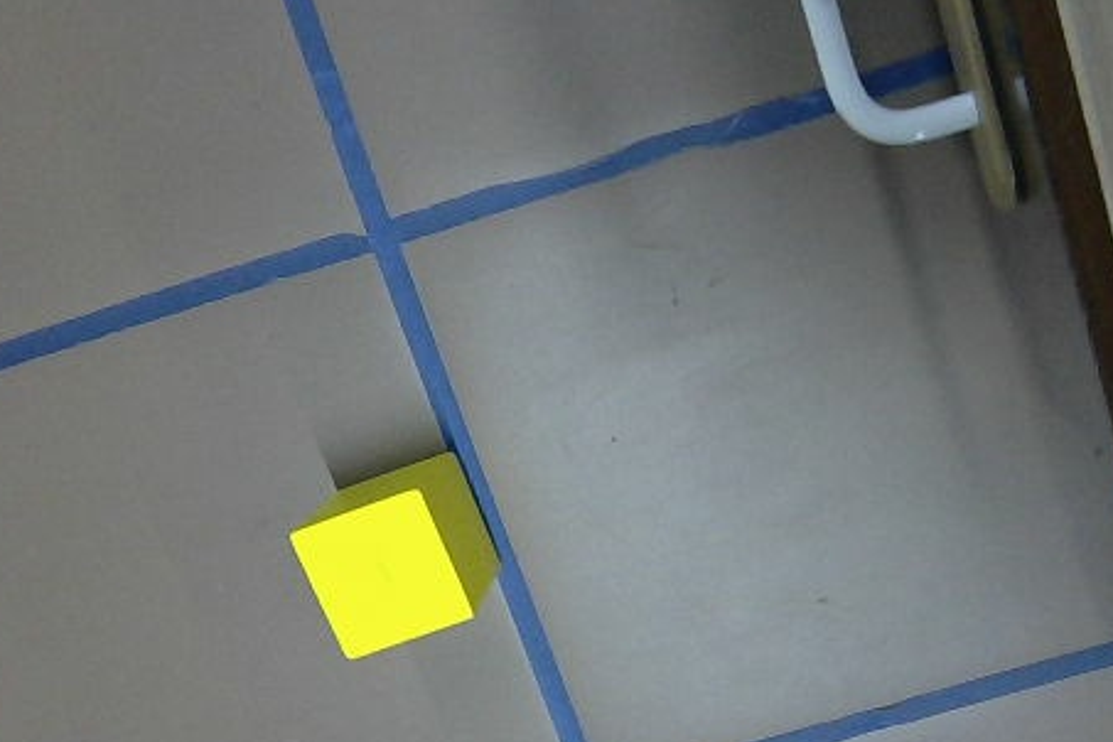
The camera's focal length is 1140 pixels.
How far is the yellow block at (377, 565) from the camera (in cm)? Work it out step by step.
True size: about 6.4 cm
Edges: (312, 592), (484, 523)
Size in pixels = sqrt((484 - 312)^2 + (592 - 523)^2) = 185 px
Distance from the camera = focal length * true size / size in pixels = 1140 * 6.4 / 185 = 39.4 cm
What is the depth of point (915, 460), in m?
0.425
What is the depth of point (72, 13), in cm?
38.9
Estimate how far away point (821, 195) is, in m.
0.402
